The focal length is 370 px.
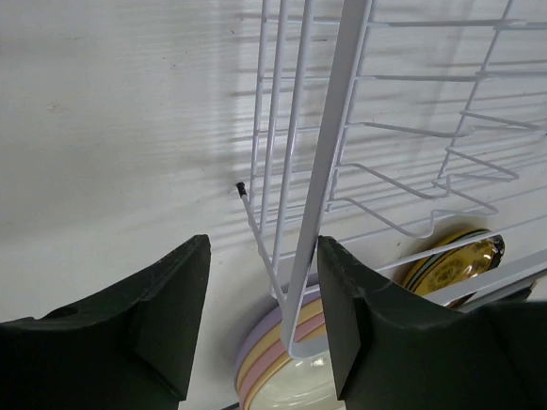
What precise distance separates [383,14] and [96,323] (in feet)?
0.795

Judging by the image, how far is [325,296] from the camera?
127 millimetres

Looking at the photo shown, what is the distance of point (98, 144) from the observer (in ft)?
0.671

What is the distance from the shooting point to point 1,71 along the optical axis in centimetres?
16.7

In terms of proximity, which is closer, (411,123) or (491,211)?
(411,123)

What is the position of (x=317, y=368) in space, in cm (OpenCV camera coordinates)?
(5.1, 18.6, 41.9)

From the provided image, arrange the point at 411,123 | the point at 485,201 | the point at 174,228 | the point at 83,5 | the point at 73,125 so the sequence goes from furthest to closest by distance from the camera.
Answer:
the point at 485,201 > the point at 411,123 > the point at 174,228 > the point at 73,125 > the point at 83,5

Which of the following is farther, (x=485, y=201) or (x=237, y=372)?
(x=485, y=201)

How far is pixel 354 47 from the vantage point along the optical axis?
4.09 inches

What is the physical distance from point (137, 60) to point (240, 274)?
0.634ft

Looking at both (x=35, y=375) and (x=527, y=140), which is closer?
(x=35, y=375)

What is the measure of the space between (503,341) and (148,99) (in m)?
0.203

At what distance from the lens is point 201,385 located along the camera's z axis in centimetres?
40.2

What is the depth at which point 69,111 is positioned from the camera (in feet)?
0.617

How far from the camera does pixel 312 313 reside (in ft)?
1.124

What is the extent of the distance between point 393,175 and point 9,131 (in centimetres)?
28.2

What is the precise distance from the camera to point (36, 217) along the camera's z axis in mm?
214

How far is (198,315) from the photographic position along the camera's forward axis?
5.26 inches

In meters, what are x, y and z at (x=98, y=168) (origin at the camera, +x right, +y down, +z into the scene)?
(-0.101, -0.021, 0.213)

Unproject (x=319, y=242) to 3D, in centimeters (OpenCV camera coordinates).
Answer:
(1.8, 1.5, 14.4)

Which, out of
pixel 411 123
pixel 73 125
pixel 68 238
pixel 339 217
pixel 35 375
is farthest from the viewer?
pixel 339 217

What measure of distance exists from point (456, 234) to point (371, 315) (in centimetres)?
41.2

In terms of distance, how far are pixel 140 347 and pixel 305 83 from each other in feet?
0.655
